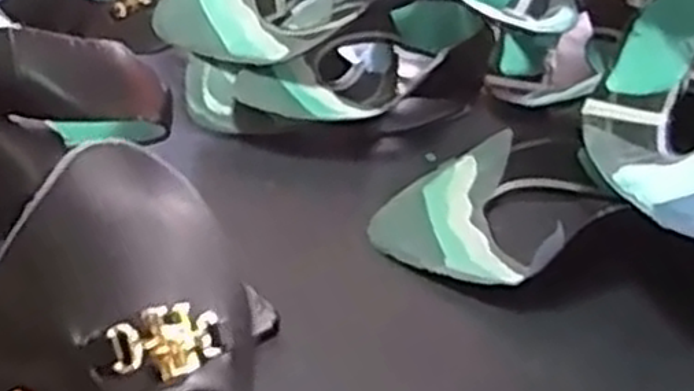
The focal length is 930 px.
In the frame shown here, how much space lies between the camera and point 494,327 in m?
0.615

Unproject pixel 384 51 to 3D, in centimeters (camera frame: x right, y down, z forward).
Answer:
(3.5, -13.4, 86.8)

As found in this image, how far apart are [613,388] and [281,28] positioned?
16.96 inches

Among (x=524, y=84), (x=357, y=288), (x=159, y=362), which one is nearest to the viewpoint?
(x=159, y=362)

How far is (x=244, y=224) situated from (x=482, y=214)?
18.3cm

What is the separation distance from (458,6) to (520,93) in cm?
10.0

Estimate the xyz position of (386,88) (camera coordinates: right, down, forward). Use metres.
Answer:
(0.036, -0.099, 0.865)

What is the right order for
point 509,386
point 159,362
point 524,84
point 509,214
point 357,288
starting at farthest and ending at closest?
1. point 524,84
2. point 509,214
3. point 357,288
4. point 509,386
5. point 159,362

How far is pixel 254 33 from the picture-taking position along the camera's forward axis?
809mm

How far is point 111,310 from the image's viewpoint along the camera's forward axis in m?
0.299

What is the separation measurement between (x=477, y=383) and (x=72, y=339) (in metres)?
0.327

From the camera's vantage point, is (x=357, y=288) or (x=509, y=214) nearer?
(x=357, y=288)

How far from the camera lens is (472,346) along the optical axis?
1.947 ft

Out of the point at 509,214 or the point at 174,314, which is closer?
the point at 174,314

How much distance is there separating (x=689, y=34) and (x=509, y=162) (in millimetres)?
187

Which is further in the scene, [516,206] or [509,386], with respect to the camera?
[516,206]

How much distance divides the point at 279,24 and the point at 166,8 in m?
0.103

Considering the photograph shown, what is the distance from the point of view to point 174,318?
0.315 metres

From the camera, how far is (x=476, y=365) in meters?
0.579

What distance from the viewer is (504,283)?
2.119 ft

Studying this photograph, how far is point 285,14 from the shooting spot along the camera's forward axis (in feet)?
2.809

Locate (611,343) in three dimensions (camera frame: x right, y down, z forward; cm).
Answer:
(17.5, 9.8, 62.2)

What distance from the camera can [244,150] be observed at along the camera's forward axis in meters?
0.772
